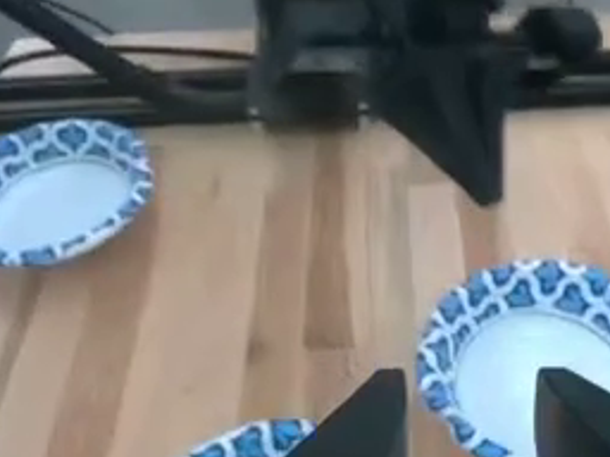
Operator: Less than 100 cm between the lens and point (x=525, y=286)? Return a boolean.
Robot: True
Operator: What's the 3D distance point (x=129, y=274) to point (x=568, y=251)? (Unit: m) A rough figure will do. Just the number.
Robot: 0.37
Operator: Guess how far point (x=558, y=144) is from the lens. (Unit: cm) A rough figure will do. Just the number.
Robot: 75
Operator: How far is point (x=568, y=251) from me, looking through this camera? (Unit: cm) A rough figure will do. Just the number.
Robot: 64
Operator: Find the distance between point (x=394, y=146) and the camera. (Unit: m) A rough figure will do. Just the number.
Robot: 0.77
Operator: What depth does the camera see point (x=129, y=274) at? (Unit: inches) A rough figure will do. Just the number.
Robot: 27
